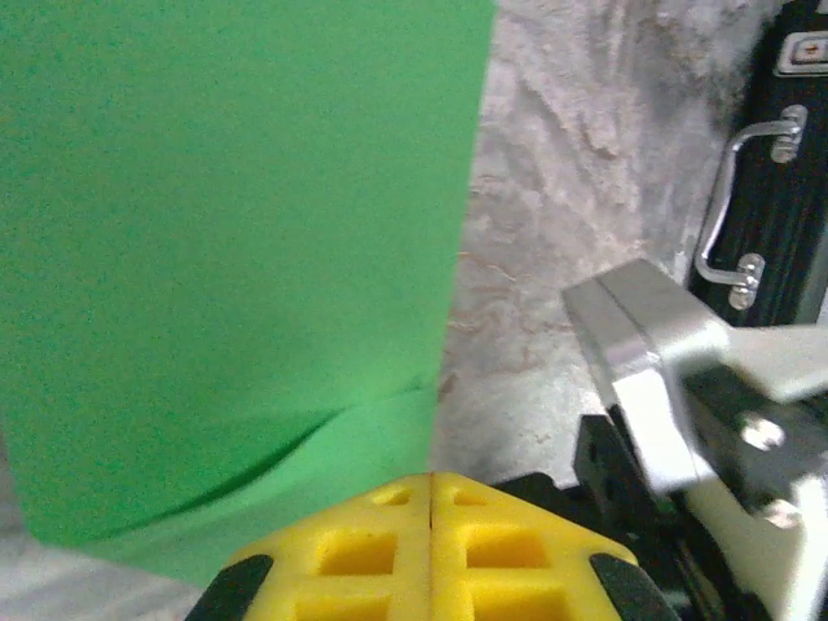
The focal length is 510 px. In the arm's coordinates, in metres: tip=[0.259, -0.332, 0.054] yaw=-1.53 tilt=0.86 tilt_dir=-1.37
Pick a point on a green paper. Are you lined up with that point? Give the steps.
Green paper: pixel (234, 177)
Spot straight below the gripper: (296, 425)
Offset right in the image: about -0.009 m
Offset up in the image: about 0.056 m
Image right, in the arm's axes = (cos(yaw), sin(yaw)) = (cos(-1.53), sin(-1.53)) = (0.041, -0.999)
Image up, in the arm's axes = (-sin(yaw), cos(yaw)) = (0.999, 0.041)
Move = offset right * image right + offset up * image up = -0.009 * (0.041, -0.999) + 0.056 * (0.999, 0.041) = (0.056, 0.011) m
Goal = tip + move = (0.259, -0.332) + (0.056, 0.011) = (0.315, -0.321) m
Distance to move = sqrt(0.056^2 + 0.011^2) = 0.057 m
Lined up (within 0.02 m)? 0.057 >= 0.02, so no
